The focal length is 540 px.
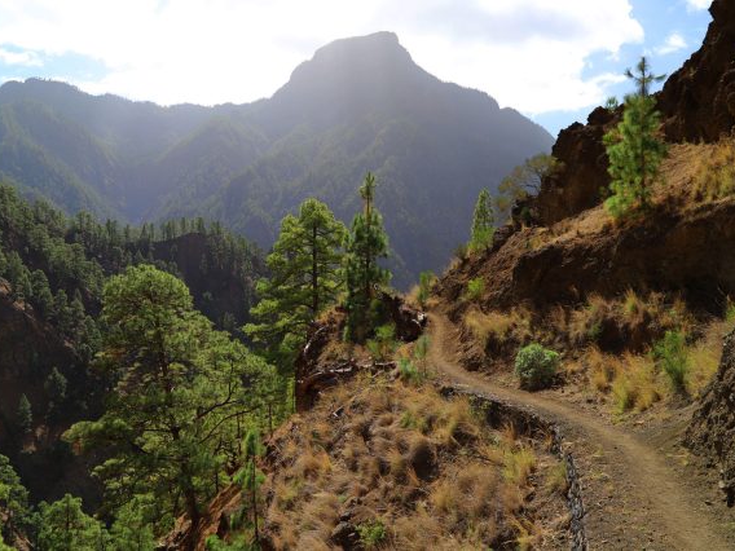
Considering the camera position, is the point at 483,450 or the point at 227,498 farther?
the point at 227,498

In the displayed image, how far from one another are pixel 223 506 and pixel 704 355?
1215cm

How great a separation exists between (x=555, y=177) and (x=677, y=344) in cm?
1295

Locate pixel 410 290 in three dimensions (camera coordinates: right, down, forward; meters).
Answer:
(1.99, 0.69, 24.68)

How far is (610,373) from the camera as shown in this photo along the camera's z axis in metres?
10.1

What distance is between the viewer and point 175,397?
17435mm

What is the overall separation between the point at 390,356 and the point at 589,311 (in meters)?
6.00

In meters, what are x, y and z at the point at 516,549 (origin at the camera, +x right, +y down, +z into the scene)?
(1.74, 3.18, 6.21)

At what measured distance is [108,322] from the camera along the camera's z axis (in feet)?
57.0

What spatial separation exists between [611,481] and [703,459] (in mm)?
1044

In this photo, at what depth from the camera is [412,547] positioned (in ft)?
24.0

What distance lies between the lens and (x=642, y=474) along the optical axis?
630 cm

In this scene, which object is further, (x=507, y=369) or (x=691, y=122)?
(x=691, y=122)

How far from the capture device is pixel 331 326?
20.2 metres

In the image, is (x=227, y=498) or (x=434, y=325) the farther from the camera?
(x=434, y=325)

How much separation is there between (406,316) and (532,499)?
481 inches

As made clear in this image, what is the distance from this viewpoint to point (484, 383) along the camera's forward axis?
39.8 ft

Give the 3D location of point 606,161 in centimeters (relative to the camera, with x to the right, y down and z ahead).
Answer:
(824, -395, 1841)

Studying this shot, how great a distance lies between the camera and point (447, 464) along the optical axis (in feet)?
28.7

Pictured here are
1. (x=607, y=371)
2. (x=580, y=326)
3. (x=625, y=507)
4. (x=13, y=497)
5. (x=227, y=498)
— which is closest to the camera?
(x=625, y=507)

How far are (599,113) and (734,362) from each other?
1659cm

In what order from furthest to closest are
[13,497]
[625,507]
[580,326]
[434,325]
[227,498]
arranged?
[13,497] > [434,325] > [227,498] > [580,326] > [625,507]

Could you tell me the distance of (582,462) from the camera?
272 inches
